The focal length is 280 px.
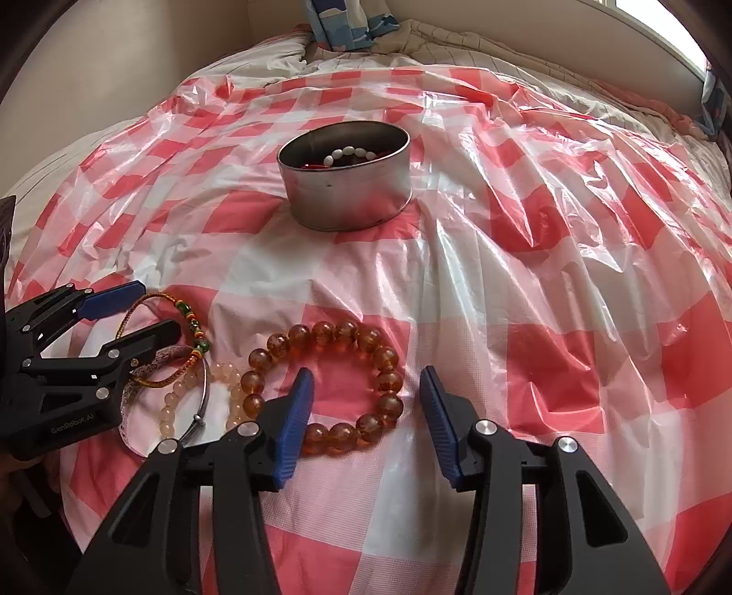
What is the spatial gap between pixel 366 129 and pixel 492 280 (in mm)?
166

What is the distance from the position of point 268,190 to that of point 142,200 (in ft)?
0.68

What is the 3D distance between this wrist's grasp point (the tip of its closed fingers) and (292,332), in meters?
0.04

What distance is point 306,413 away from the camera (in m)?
0.10

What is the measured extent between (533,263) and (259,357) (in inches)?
6.07

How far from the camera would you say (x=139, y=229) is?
0.22 metres

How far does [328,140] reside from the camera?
0.687ft

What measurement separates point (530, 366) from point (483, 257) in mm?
63

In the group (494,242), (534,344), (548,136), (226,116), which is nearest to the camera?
(534,344)

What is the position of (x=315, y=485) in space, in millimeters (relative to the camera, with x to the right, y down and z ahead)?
(-19, 65, 86)

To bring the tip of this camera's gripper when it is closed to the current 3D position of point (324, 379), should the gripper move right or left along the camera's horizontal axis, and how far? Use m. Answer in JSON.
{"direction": "left", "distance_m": 0.020}

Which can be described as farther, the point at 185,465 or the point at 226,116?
the point at 226,116

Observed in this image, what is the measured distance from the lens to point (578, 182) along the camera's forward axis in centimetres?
16.3

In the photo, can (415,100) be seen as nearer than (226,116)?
Yes

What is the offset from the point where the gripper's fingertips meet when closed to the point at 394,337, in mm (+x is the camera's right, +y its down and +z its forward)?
(11, -22, 2)

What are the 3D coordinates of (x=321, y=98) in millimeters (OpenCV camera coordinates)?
(-77, -347, 371)

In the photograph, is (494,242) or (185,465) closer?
(185,465)

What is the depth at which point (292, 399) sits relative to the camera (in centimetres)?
9.4

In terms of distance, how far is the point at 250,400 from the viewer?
112 mm

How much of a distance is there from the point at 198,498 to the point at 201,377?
7.6cm

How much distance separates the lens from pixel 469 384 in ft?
0.36

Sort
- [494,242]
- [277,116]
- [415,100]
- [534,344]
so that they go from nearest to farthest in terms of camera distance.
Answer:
[534,344], [494,242], [415,100], [277,116]

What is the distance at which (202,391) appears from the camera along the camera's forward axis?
11.7 cm

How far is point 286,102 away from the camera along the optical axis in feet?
1.31

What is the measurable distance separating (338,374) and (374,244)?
0.273 ft

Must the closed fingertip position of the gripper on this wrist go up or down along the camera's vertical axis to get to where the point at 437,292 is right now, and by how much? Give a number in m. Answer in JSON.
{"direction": "up", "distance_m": 0.044}

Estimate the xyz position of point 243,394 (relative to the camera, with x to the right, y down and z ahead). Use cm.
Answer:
(-5.8, 4.1, 11.8)
